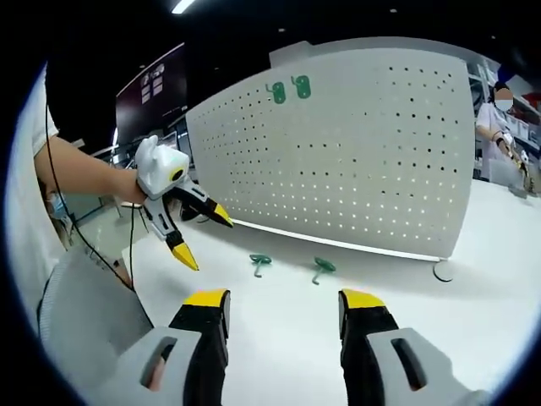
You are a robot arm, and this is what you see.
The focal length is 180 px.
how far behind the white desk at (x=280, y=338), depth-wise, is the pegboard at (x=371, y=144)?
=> By about 5.6 cm.
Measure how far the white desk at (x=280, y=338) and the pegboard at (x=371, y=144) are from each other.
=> Roughly 31.4 cm in a straight line.
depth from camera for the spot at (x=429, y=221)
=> Roughly 23.0 cm from the viewpoint.
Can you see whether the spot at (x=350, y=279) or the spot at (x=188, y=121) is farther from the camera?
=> The spot at (x=188, y=121), it's more distant.
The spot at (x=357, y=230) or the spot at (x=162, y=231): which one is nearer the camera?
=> The spot at (x=162, y=231) is nearer the lens.
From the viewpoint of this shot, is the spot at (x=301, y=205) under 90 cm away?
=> yes
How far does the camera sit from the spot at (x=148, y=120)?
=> Depth: 60.3 cm.
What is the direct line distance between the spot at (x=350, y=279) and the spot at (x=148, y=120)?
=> They're about 98.0 cm apart.
